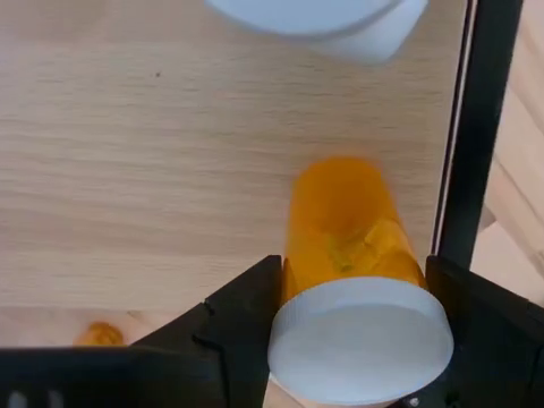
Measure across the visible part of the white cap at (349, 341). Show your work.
Real size ≈ 4.0 cm
Endpoints: (269, 347), (451, 334)
Size in the image = √((451 - 269)² + (347 - 334)²) = 182 px
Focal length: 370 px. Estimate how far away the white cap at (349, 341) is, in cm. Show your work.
Distance = focal length × real size / size in the image = 370 × 4.0 / 182 = 8.1 cm
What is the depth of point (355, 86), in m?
0.130
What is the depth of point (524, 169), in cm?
28.9
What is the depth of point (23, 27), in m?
0.126
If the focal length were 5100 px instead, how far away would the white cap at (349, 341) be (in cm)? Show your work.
Distance = focal length × real size / size in the image = 5100 × 4.0 / 182 = 112.1 cm
